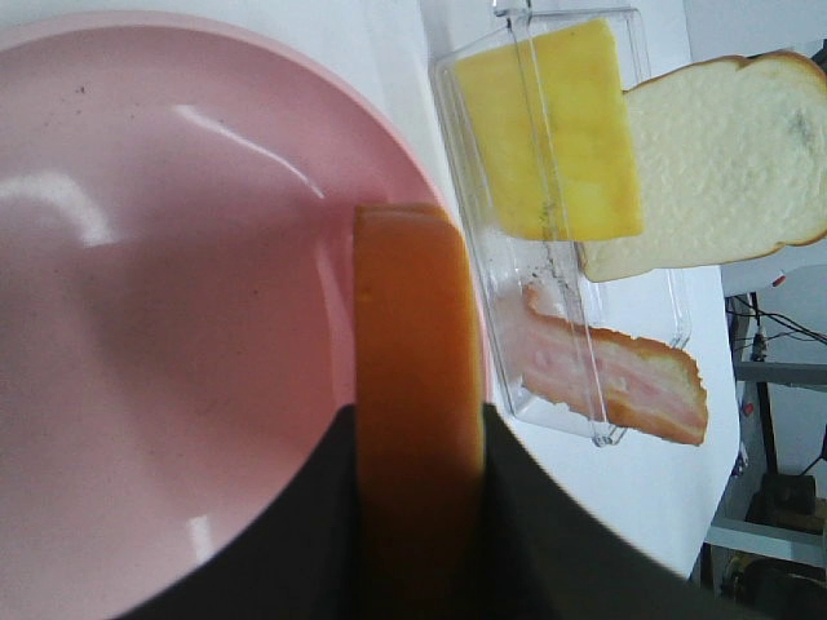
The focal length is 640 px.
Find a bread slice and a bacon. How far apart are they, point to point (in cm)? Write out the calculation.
Bread slice: at (728, 129), depth ~ 31.3 cm
Bacon: at (653, 390), depth ~ 25.5 cm
Difference in the image plane ~ 13.1 cm
Depth difference = 31.3 - 25.5 = 5.8 cm
Total distance = sqrt(difference in the image plane**2 + depth difference**2) = sqrt(13.1**2 + 5.8**2) = 14.3 cm
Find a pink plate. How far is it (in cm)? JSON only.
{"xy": [188, 167], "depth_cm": 17.7}
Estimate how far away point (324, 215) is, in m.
0.213
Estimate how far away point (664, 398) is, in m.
0.251
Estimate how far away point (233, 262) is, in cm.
18.9
